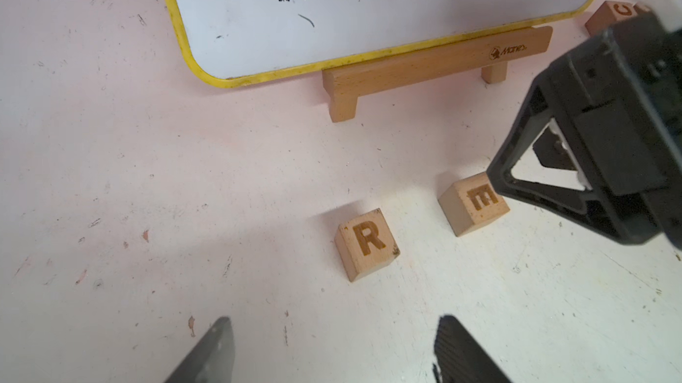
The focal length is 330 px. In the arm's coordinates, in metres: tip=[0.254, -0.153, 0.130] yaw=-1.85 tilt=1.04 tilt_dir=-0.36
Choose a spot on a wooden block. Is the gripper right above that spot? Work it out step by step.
Wooden block: pixel (364, 239)
Going straight down, the gripper lands at: (308, 355)
Gap right in the picture: about 0.030 m
Gap up in the picture: about 0.055 m
Picture right, in the arm's axes = (cos(yaw), sin(yaw)) = (cos(-1.85), sin(-1.85)) = (-0.276, -0.961)
Picture up, in the arm's axes = (-sin(yaw), cos(yaw)) = (0.961, -0.276)
Move = gap right * picture right + gap up * picture up = 0.030 * (-0.276, -0.961) + 0.055 * (0.961, -0.276) = (0.045, -0.044) m
New position = tip + move = (0.254, -0.153) + (0.045, -0.044) = (0.299, -0.197) m
Distance to move = sqrt(0.045^2 + (-0.044)^2) = 0.063 m
Lined up (within 0.02 m)? 0.063 >= 0.02, so no
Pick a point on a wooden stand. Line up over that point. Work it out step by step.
Wooden stand: pixel (485, 53)
Going straight down, the gripper lands at: (308, 355)
Gap right in the picture: about 0.124 m
Gap up in the picture: about 0.184 m
Picture right, in the arm's axes = (cos(yaw), sin(yaw)) = (cos(-1.85), sin(-1.85)) = (-0.276, -0.961)
Picture up, in the arm's axes = (-sin(yaw), cos(yaw)) = (0.961, -0.276)
Move = gap right * picture right + gap up * picture up = 0.124 * (-0.276, -0.961) + 0.184 * (0.961, -0.276) = (0.143, -0.170) m
New position = tip + move = (0.254, -0.153) + (0.143, -0.170) = (0.397, -0.323) m
Distance to move = sqrt(0.143^2 + (-0.170)^2) = 0.222 m
Lined up before the move (within 0.02 m)? 0.222 >= 0.02, so no
